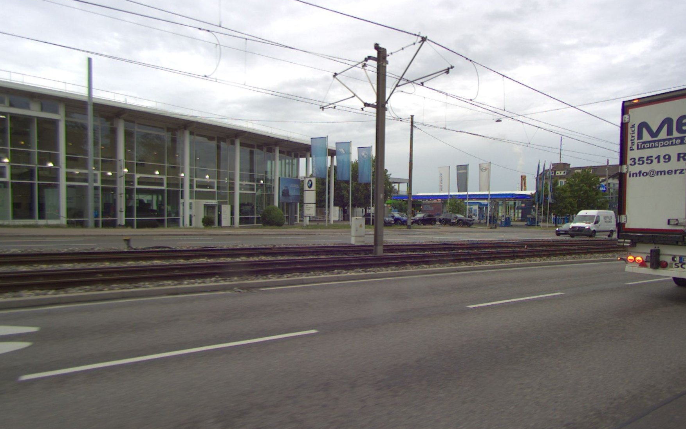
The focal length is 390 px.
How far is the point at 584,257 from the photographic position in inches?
605

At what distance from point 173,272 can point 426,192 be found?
235 feet

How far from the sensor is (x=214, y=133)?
3744 cm

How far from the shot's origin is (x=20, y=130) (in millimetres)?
60713

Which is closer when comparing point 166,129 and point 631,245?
point 631,245

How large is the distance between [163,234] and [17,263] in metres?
13.9

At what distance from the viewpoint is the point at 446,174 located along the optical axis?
55.2 metres

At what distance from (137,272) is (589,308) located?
9351mm

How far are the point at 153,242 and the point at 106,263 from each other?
6.33 m

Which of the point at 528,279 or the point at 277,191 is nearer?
the point at 528,279

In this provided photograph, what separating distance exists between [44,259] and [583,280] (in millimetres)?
14025

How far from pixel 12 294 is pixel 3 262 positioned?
14.0ft

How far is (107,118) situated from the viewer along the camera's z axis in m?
31.1

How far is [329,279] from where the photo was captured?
920cm

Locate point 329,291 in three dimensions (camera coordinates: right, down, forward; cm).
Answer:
(-27, 151, 785)

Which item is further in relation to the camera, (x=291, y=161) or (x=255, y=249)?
(x=291, y=161)

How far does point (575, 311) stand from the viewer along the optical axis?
647 cm

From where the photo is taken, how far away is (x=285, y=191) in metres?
43.4

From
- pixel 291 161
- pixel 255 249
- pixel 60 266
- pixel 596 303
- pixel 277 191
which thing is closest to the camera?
pixel 596 303

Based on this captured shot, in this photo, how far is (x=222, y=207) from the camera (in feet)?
123

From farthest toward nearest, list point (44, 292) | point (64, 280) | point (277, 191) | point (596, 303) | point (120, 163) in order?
point (277, 191) → point (120, 163) → point (64, 280) → point (596, 303) → point (44, 292)

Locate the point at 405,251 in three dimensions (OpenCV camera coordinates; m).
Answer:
(2.52, 1.44, 15.47)

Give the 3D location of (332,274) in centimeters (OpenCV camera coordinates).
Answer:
(-26, 141, 932)
